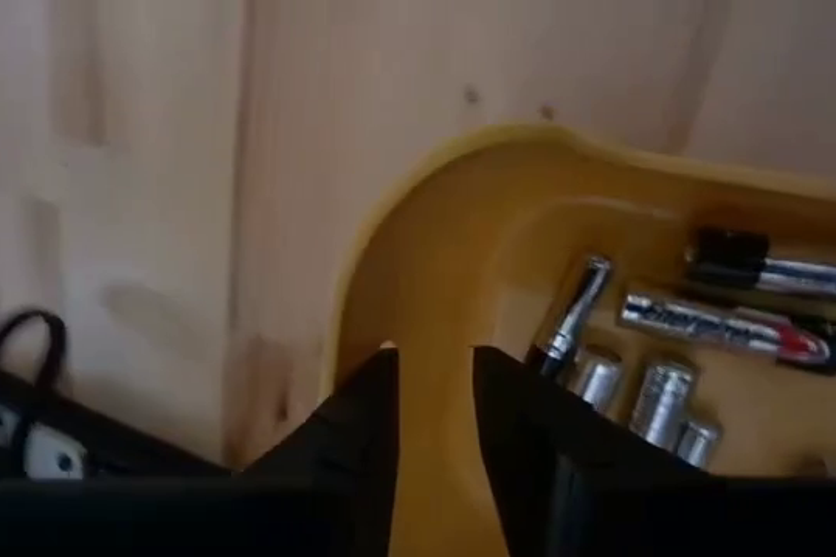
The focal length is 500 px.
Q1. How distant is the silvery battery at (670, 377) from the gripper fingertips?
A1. 7.3cm

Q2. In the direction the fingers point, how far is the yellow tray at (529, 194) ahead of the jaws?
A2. 4.1cm

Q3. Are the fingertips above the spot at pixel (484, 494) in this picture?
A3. yes

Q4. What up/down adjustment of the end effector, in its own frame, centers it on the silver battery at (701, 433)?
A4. down 3.0cm

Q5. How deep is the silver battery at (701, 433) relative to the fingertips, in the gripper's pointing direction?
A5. 1.9cm

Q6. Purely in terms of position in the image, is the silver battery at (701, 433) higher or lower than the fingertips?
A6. lower

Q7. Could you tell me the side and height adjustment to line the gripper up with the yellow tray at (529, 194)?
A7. right 3.0cm and up 3.1cm

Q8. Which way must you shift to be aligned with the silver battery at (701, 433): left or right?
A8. right

